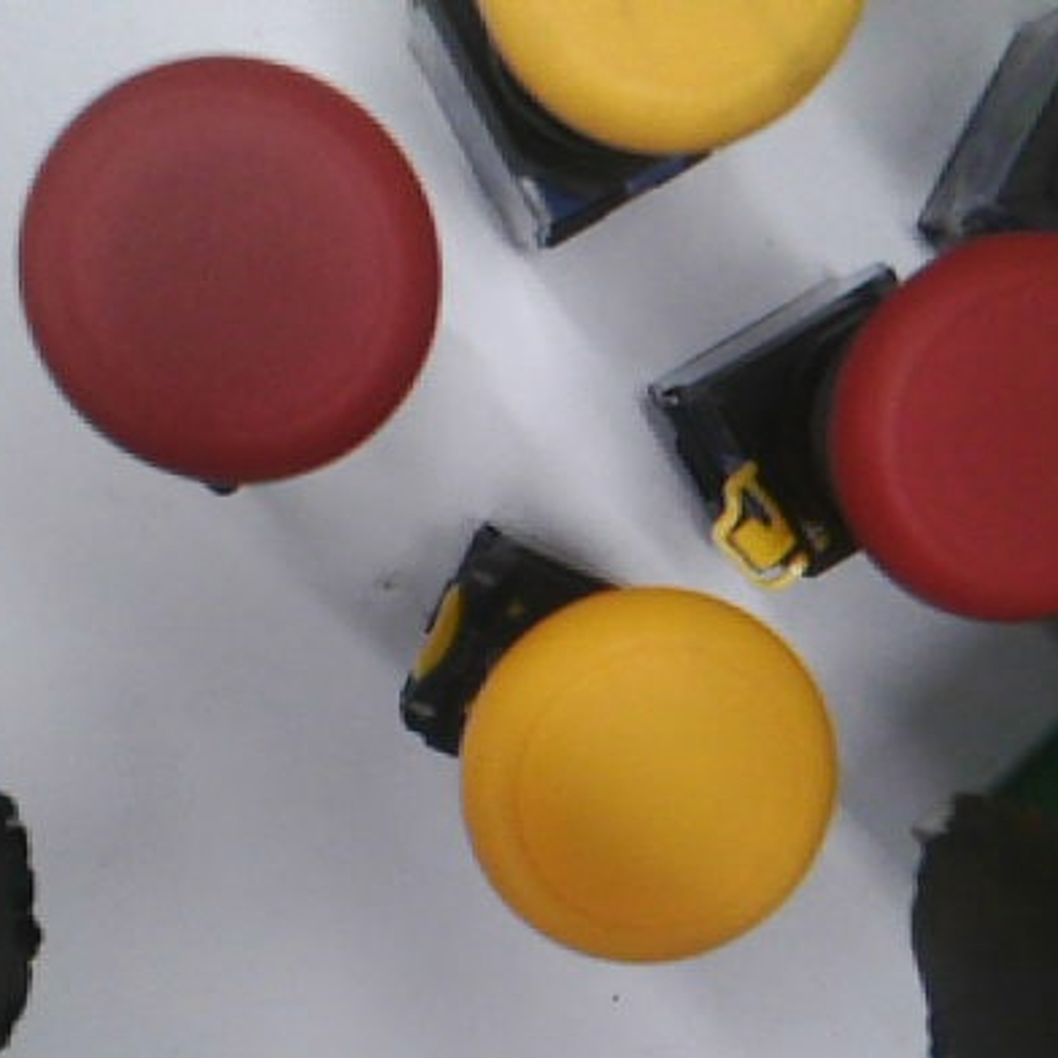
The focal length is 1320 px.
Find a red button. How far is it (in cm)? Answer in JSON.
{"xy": [230, 244], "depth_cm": 11.9}
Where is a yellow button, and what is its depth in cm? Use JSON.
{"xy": [646, 740], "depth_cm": 13.0}
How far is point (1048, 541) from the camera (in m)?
0.132
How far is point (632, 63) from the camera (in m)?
0.123
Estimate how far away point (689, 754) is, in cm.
13.0
